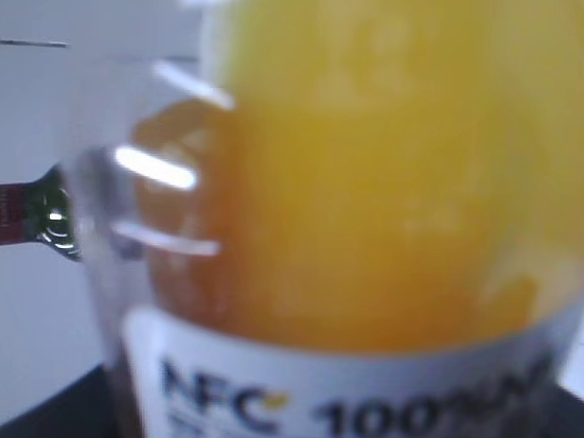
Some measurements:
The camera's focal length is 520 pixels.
- Tell me the distance from the viewpoint to the spot at 73,340.
A) 47 centimetres B) 29 centimetres C) 18 centimetres D) 76 centimetres
- A
- 100 centimetres — is the spot at 57,298 closer than that to the camera?
A) No B) Yes
- B
- Please estimate how far the spot at 538,433 lies from the spot at 57,298.
A) 45 centimetres B) 22 centimetres
- A
- Please determine how far apart the spot at 24,226 and the spot at 73,340 are.
A) 39 centimetres B) 98 centimetres C) 25 centimetres D) 62 centimetres
- C
- what's the gap in depth from the spot at 24,226 to the spot at 6,89
A) 13 centimetres B) 21 centimetres C) 8 centimetres D) 33 centimetres
- A
- Give the depth of the spot at 538,433 relative to the camera.
A) 4 centimetres B) 7 centimetres
- B
- Compute the norm of the vector from the spot at 24,421 to the spot at 501,380.
A) 13 centimetres B) 7 centimetres
- B
- Guess how far the spot at 24,421 is from the lens.
A) 7 centimetres B) 11 centimetres
- A
